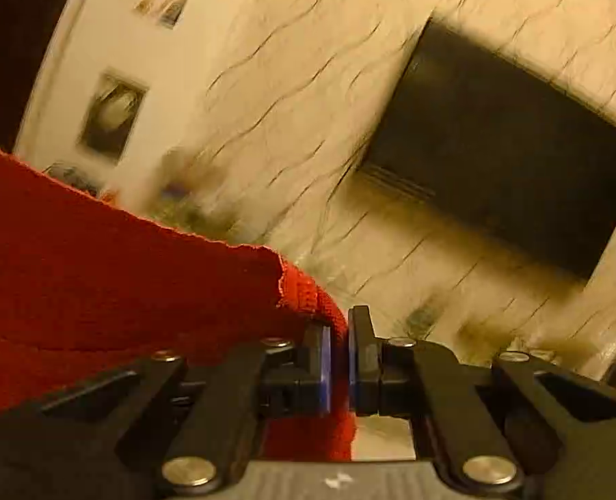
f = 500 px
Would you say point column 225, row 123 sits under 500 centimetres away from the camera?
Yes.
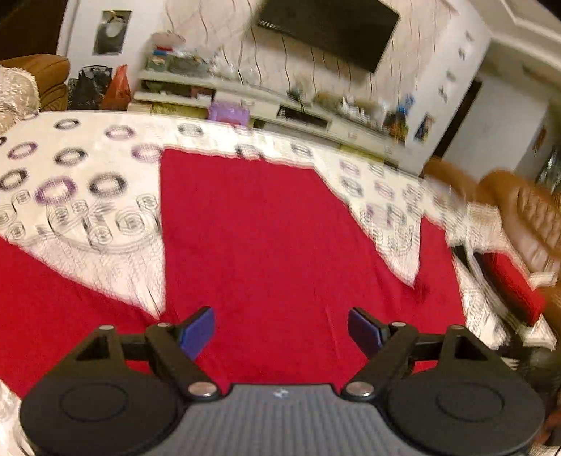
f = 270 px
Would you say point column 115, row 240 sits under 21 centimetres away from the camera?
No.
